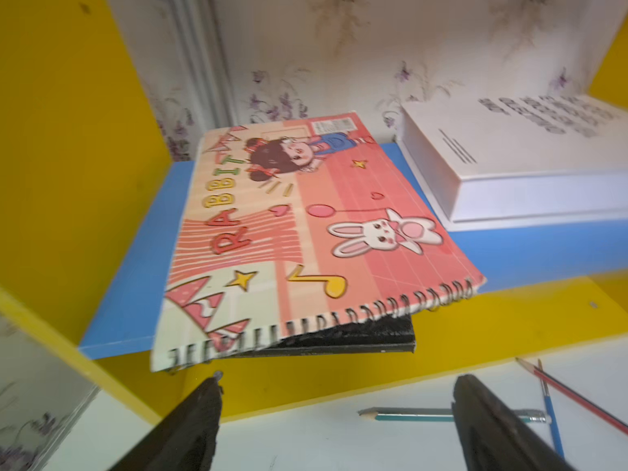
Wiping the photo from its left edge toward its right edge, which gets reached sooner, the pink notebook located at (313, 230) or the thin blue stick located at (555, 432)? the pink notebook
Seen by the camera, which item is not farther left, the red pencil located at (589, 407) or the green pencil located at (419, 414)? the red pencil
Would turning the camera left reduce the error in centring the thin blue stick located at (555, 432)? no
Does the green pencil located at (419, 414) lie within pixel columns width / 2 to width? yes
